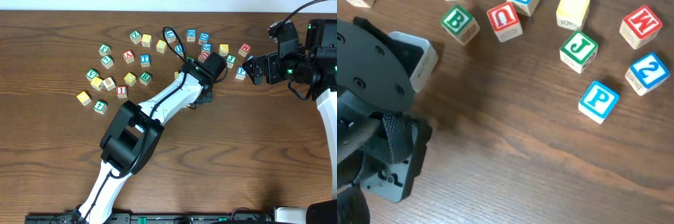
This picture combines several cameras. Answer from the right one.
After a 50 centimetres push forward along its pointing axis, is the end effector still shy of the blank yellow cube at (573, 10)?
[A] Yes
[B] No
[B]
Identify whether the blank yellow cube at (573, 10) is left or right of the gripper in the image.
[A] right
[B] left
[A]
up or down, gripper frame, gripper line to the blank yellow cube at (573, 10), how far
Up: 0.8 centimetres.
